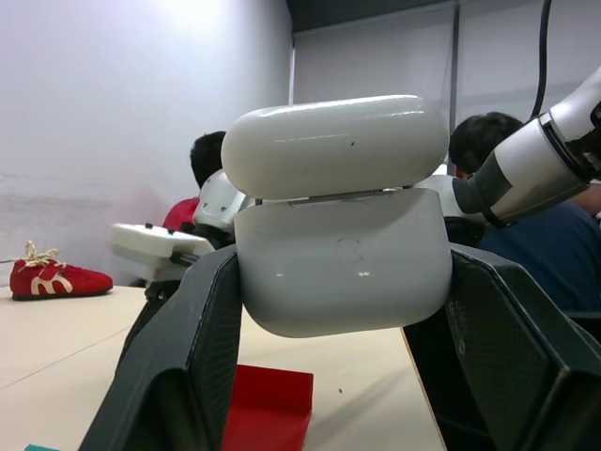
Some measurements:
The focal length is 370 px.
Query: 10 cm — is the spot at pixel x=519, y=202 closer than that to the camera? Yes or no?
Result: No
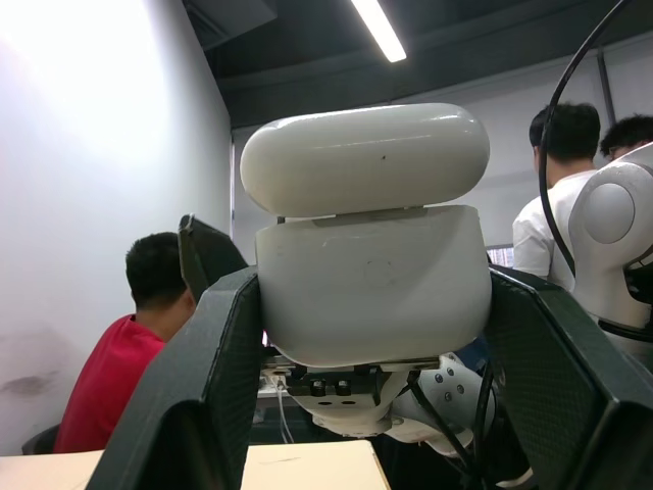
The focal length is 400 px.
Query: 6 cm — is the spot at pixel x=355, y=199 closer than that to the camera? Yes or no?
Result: No
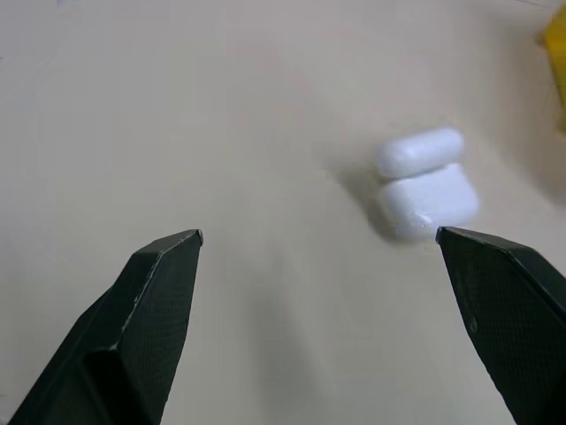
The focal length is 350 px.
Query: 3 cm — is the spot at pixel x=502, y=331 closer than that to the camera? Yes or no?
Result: No
